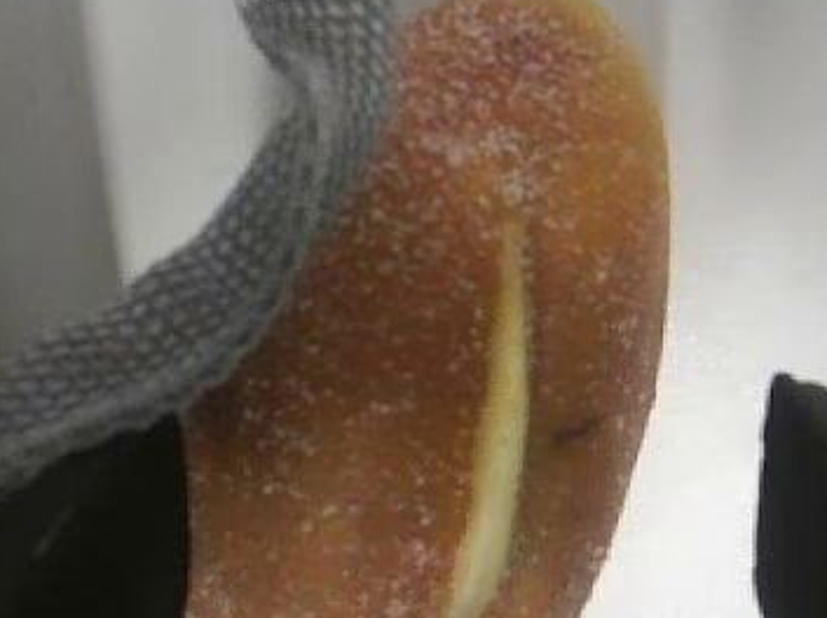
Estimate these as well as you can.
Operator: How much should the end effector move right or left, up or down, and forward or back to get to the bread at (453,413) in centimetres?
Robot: You'd move 0.1 cm to the left, 0.1 cm up and 0.9 cm forward.
